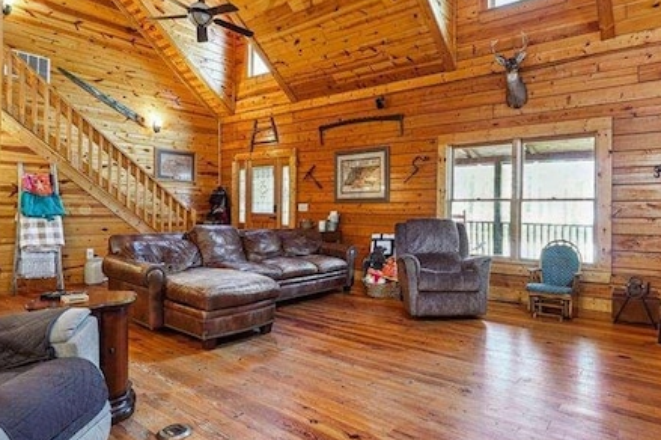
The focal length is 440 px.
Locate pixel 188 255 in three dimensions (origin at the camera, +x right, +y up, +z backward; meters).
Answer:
(-1.50, -0.39, -4.90)

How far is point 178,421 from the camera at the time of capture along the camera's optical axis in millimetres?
2353

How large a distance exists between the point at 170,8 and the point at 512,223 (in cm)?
618

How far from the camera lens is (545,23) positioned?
186 inches

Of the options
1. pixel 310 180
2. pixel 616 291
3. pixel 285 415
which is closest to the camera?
pixel 285 415

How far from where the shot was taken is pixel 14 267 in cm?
594

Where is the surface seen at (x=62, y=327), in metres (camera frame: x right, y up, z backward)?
(-1.13, -0.47, -1.99)

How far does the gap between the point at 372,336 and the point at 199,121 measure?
20.4 ft

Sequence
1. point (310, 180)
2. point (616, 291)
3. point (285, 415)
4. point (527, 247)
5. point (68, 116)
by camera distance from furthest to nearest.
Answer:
point (310, 180) → point (68, 116) → point (527, 247) → point (616, 291) → point (285, 415)

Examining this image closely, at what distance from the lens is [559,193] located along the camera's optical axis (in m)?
4.71

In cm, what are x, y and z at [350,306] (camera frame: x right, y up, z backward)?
(25, -101, -505)

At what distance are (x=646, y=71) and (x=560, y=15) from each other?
112cm

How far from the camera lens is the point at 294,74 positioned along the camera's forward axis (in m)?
6.94

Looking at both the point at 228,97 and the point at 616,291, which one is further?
the point at 228,97

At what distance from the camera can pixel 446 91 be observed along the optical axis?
5.60m

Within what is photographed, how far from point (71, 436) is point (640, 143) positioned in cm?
498

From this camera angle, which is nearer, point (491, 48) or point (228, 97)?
point (491, 48)

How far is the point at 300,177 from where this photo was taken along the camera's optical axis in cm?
731

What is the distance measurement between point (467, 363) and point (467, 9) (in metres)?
4.37

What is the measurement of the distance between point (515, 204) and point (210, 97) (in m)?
5.82

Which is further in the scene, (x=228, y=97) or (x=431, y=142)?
(x=228, y=97)

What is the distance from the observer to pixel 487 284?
14.0 feet

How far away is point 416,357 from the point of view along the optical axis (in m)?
3.21
